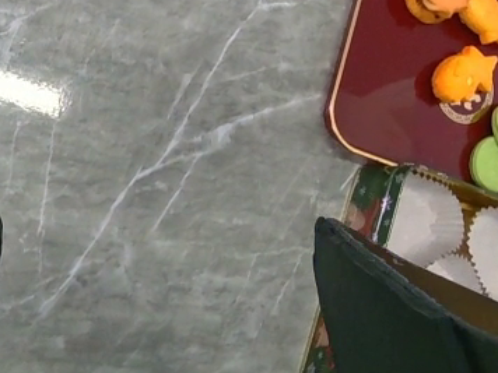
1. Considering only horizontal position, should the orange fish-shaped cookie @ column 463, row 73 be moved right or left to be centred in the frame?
Left.
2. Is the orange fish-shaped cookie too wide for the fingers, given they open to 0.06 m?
No.
